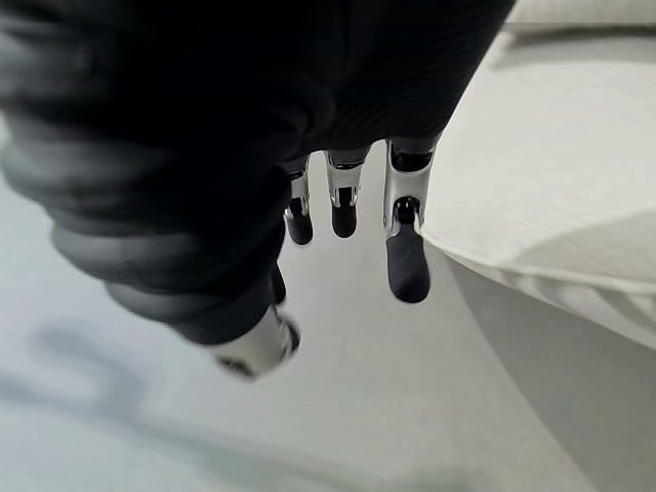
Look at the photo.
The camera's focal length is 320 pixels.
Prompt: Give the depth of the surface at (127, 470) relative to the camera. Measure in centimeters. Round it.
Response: About 48 centimeters.

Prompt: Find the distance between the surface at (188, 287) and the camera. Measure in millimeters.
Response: About 70 millimeters.

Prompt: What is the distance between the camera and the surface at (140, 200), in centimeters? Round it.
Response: About 5 centimeters.

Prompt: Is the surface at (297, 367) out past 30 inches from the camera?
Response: No.

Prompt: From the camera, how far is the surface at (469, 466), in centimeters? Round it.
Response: About 49 centimeters.

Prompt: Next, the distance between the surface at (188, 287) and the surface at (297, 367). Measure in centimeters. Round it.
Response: About 45 centimeters.

